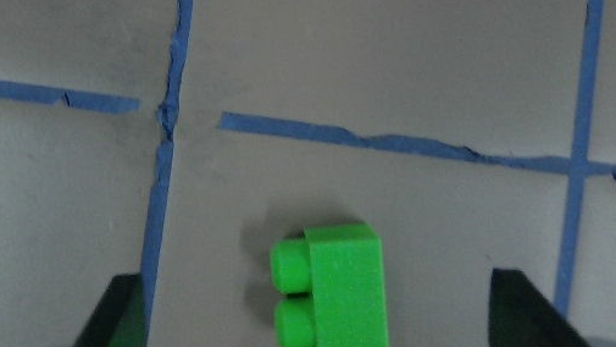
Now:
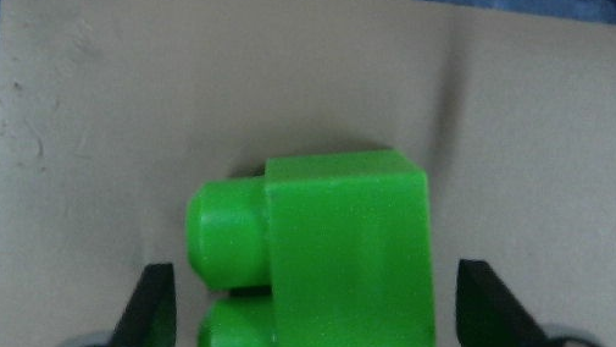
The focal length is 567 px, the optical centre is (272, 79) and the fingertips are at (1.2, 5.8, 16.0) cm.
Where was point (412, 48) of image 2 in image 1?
[374, 173]
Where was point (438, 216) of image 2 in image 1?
[386, 257]
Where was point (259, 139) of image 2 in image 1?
[299, 219]
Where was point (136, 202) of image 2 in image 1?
[238, 249]
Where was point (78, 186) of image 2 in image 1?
[210, 241]
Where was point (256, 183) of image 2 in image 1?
[304, 243]
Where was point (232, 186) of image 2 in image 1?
[292, 244]
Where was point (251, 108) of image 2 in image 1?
[296, 202]
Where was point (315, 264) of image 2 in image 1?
[332, 283]
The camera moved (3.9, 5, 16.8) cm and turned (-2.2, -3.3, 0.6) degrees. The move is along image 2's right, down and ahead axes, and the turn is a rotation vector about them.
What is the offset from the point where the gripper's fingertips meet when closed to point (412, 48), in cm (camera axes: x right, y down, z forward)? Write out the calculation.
In image 1: (374, 173)
Lens distortion: small
With the camera's turn undone = (374, 173) rotated by (2.2, 3.3, -0.6) degrees = (408, 151)
Parallax in y = 151 - 48 = 103 px
Pixels from centre = 151 - 79 = 72 px
Depth = (focal length * move down - pixels from centre * move ahead) / parallax = (567 * 5 - 72 * 16.8) / 103 = (2835 - 1209.6) / 103 = 1625.4 / 103 = 15.8 cm
Right of the camera = (x - centre x) * depth / focal length = (412 - 272) * 15.8 / 567 = 3.9 cm
Down from the camera = (y - centre y) * depth / focal length = (48 - 79) * 15.8 / 567 = -0.9 cm
Offset = (right, down, depth) - fingertips = (3.9, -0.9, 15.8) - (1.2, 5.8, 16.0) = (2.7, -6.7, -0.2) cm
If I closed now, would that point be between the fingertips? no
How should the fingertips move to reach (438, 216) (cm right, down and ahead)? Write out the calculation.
In image 1: (386, 257)
Lens distortion: small, but there's too little parallax to triangulate reliably
Estimated depth: about 16.3 cm
Right of the camera = (x - centre x) * depth / focal length = (438 - 272) * 16.3 / 567 = 4.8 cm
Down from the camera = (y - centre y) * depth / focal length = (216 - 79) * 16.3 / 567 = 3.9 cm
Offset = (right, down, depth) - fingertips = (4.8, 3.9, 16.3) - (1.2, 5.8, 16.0) = (3.6, -1.9, 0.3) cm
If I closed now, would that point be between the fingertips? maybe
